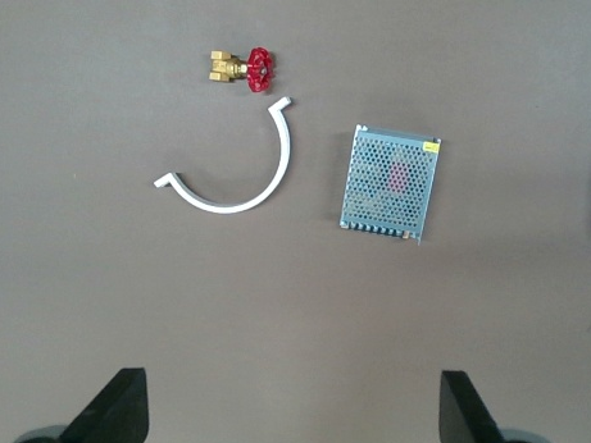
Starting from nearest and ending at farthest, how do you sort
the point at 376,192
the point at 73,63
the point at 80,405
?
the point at 376,192, the point at 73,63, the point at 80,405

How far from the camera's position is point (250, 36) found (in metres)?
0.601

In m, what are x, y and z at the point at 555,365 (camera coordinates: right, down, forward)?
(0.347, 0.193, 0.644)

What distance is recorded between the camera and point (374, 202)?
593 millimetres

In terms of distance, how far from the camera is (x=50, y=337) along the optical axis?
2.352ft

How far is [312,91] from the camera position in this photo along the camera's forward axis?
606mm

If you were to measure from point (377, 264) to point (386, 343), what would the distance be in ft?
0.366

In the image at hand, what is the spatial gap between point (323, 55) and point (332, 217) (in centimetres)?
20.0

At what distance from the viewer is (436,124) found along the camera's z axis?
0.597m

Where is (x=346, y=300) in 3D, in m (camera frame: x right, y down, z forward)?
(0.068, 0.104, 0.657)

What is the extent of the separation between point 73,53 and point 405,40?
411 millimetres

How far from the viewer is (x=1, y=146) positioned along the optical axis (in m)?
0.665

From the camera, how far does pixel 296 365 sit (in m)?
0.685

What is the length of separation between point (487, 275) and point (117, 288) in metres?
0.494

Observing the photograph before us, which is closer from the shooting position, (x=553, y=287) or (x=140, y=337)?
(x=553, y=287)

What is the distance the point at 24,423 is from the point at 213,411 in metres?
0.283

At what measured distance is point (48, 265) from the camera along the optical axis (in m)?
0.694

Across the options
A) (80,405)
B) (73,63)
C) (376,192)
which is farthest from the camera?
(80,405)

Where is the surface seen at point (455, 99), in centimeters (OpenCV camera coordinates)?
(19.4, -14.9, 58.8)

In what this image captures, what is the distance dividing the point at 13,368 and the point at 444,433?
2.470 feet

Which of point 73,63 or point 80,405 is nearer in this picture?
point 73,63

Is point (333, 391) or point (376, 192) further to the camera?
point (333, 391)

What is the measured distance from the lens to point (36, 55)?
2.082ft
